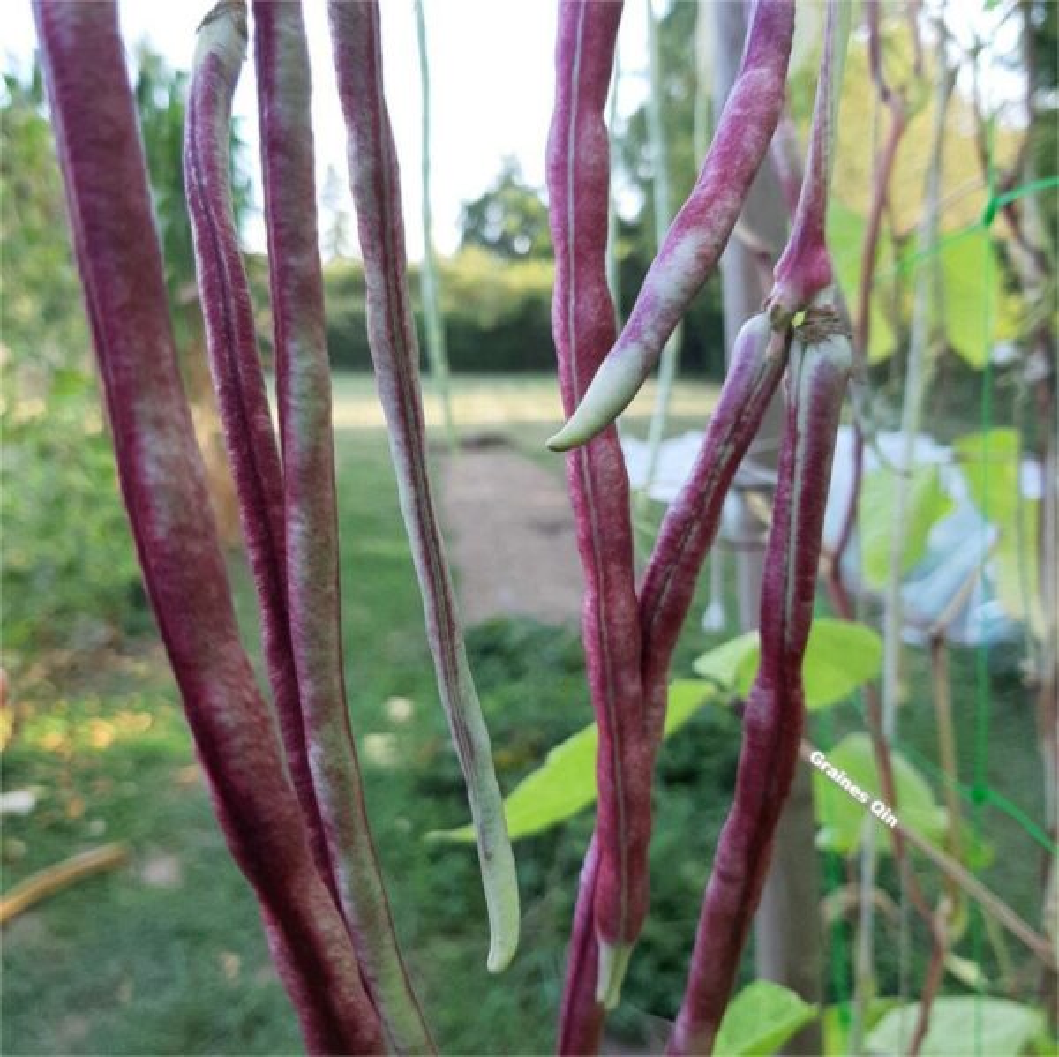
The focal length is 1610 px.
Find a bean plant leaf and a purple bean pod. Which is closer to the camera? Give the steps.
Bean plant leaf: pixel (719, 678), depth ~ 39.9 cm
Purple bean pod: pixel (703, 503), depth ~ 30.7 cm
Compare the depths: 30.7 < 39.9
Closer to the camera: purple bean pod
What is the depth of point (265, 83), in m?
0.28
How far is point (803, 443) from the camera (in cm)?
29.7
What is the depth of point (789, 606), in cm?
30.6
